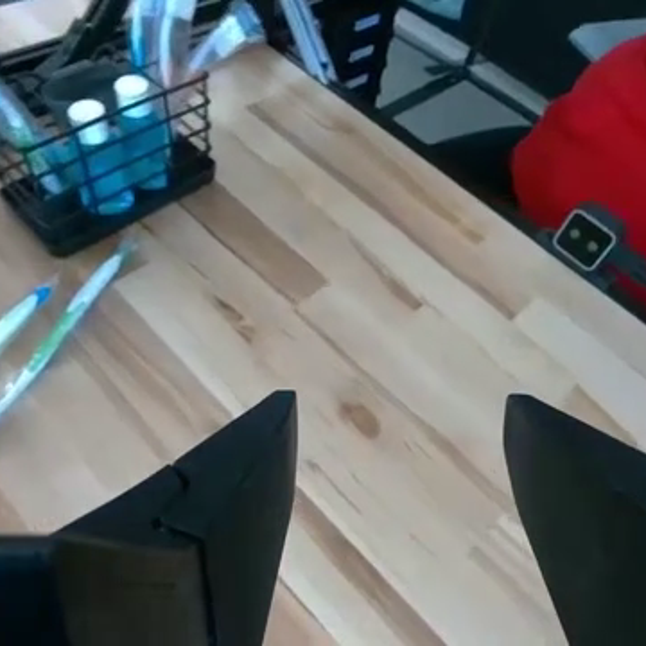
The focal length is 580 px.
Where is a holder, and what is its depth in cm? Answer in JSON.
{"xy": [60, 221], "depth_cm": 42.0}
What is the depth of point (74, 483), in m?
0.346
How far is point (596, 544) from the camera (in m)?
0.074
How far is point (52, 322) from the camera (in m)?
0.405
